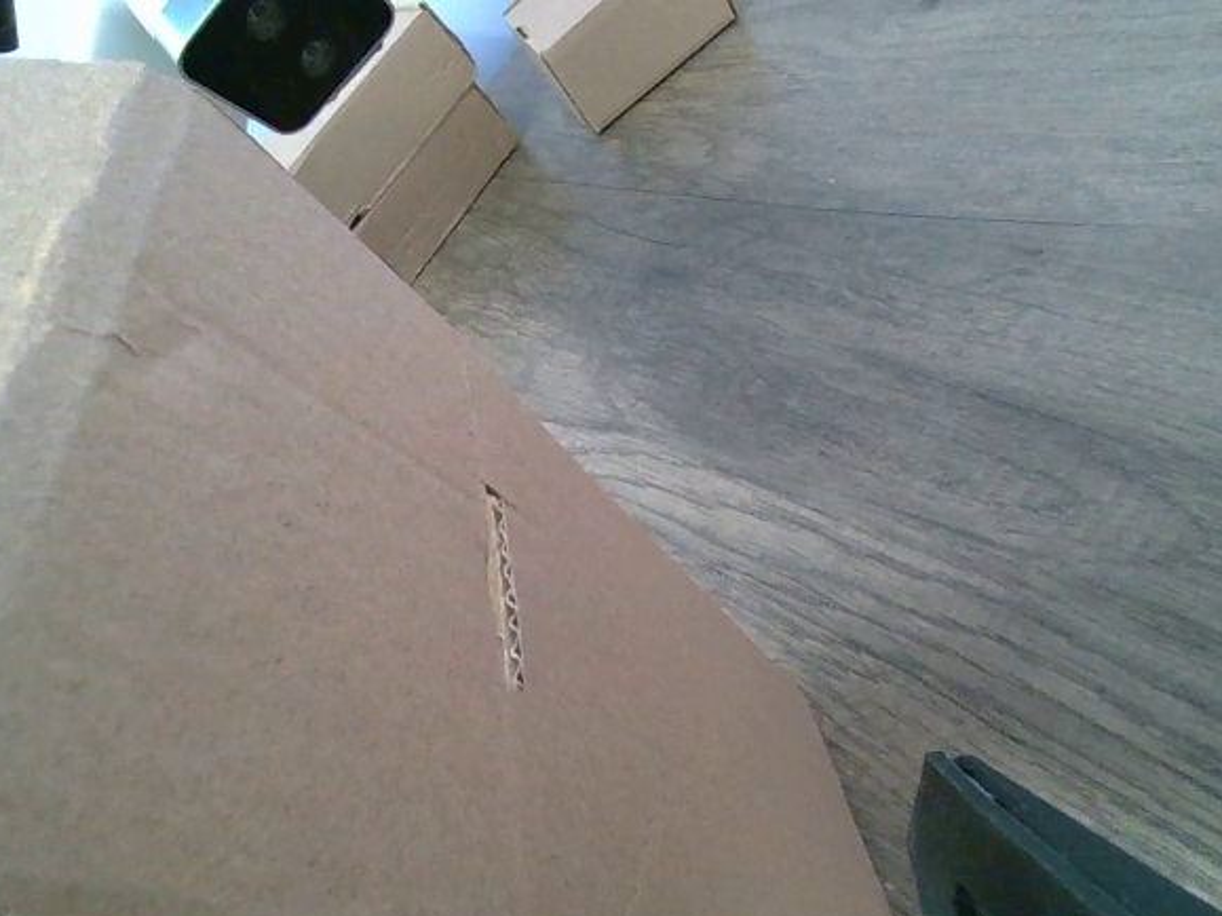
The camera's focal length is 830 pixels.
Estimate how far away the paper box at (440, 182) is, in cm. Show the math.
Physical size ≈ 4.9 cm
Edges: (410, 158), (469, 206)
Apparent size = √((469 − 410)² + (206 − 158)²) = 76 px
Distance from the camera = focal length × physical size ÷ apparent size = 830 × 4.9 ÷ 76 = 53.5 cm
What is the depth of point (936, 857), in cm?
9.4
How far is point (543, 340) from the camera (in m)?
0.447
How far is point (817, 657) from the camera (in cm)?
27.2
